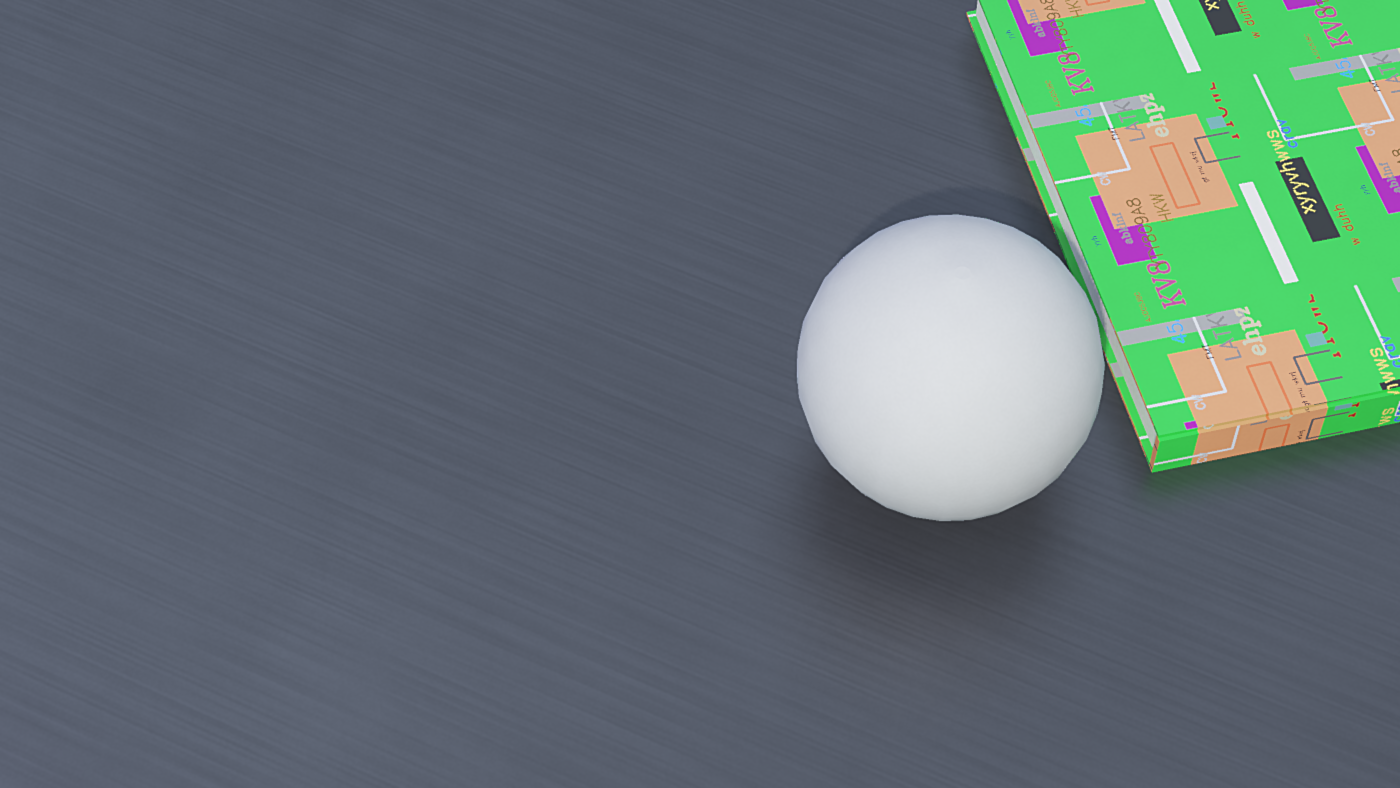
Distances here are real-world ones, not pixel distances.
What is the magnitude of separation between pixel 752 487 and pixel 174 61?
192mm

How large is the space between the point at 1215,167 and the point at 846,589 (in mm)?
144

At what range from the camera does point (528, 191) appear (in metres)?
0.693

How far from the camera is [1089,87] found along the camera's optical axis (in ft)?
2.284

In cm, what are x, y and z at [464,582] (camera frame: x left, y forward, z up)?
(5.2, 62.8, -4.2)

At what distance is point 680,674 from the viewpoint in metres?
0.615

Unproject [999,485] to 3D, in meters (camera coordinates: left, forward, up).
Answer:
(-0.063, 0.602, -0.019)

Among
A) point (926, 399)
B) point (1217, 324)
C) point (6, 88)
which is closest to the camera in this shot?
point (926, 399)

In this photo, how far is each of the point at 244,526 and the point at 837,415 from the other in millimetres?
137

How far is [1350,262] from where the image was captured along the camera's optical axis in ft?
2.182

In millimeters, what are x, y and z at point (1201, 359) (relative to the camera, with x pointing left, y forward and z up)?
(-114, 648, 8)

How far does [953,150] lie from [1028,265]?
0.106 metres

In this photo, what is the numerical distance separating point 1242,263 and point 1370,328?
1.31 inches

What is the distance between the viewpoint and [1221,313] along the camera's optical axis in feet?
2.153

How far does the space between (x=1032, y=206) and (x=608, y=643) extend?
15.9cm

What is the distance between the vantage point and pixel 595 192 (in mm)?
693

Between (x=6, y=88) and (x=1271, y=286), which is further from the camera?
(x=6, y=88)

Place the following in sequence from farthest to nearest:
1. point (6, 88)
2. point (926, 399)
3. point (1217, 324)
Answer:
point (6, 88) > point (1217, 324) > point (926, 399)

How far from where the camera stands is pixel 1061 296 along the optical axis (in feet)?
1.972

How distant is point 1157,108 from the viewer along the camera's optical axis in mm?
692

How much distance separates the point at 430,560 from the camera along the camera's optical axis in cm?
63.1

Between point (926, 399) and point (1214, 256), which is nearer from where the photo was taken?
point (926, 399)
